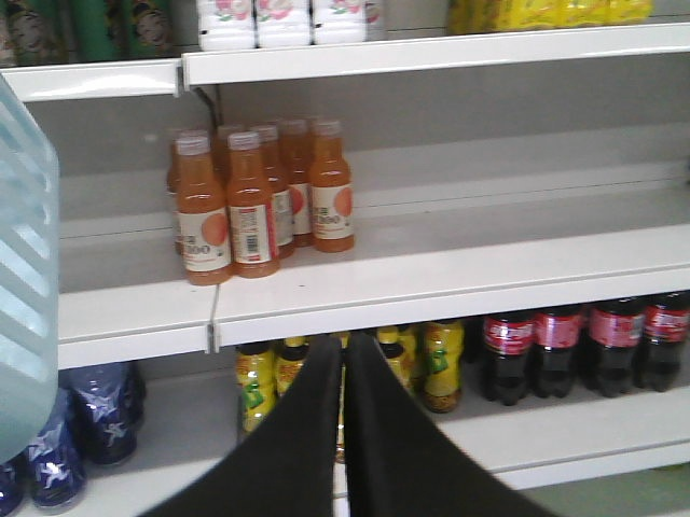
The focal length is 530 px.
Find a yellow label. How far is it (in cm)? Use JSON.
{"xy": [444, 336], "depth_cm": 84.7}
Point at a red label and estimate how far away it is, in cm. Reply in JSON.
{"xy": [609, 329], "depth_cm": 88.3}
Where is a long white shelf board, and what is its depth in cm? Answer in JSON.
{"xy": [654, 38], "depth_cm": 58.5}
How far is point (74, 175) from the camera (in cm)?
87.8
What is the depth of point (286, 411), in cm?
8.4
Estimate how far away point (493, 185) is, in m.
1.004
